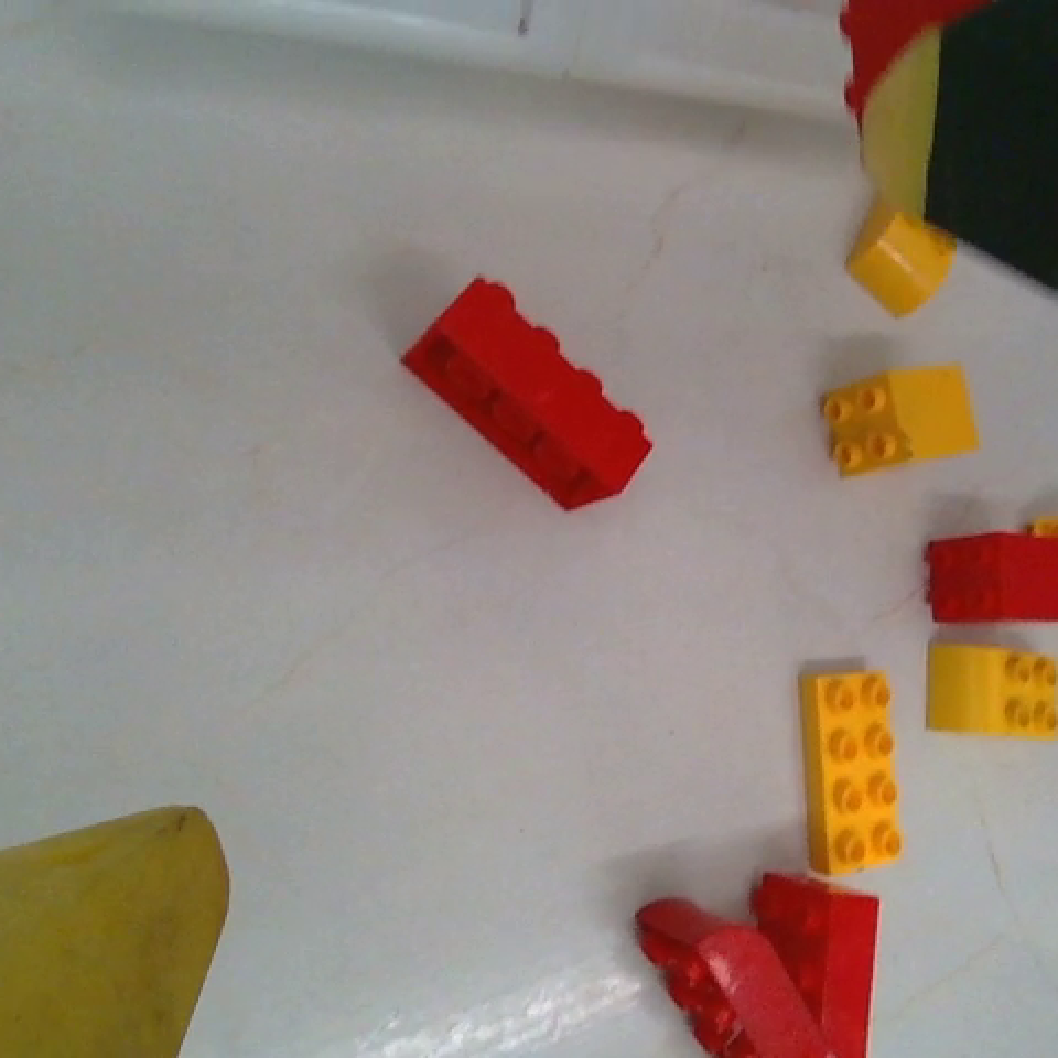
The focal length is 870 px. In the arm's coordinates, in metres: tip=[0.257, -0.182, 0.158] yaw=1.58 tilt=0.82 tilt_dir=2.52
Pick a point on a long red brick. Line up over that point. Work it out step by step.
Long red brick: pixel (523, 395)
Going straight down, the gripper lands at: (343, 764)
Error right in the picture ≈ 0.031 m
Error up in the picture ≈ 0.090 m
Picture right, in the arm's axes = (cos(yaw), sin(yaw)) = (cos(1.58), sin(1.58)) = (-0.009, 1.000)
Picture up, in the arm's axes = (-sin(yaw), cos(yaw)) = (-1.000, -0.009)
Move = error right × picture right + error up × picture up = 0.031 × (-0.009, 1.000) + 0.090 × (-1.000, -0.009) = (-0.090, 0.030) m
Target = tip + move = (0.257, -0.182) + (-0.090, 0.030) = (0.167, -0.152) m
Length of the move = √((-0.090)² + 0.030²) = 0.095 m
Already lined up (within 0.02 m)? 0.095 ≥ 0.02, so no
